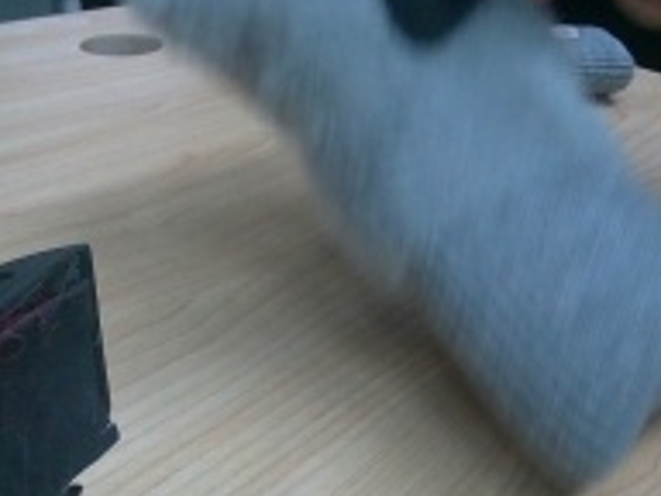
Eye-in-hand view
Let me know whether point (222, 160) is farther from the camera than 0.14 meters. yes
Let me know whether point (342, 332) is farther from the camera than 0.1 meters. yes
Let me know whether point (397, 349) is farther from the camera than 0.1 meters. yes
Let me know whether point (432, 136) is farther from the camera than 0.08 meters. yes
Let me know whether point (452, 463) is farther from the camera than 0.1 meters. yes
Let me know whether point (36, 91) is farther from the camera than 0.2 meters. yes
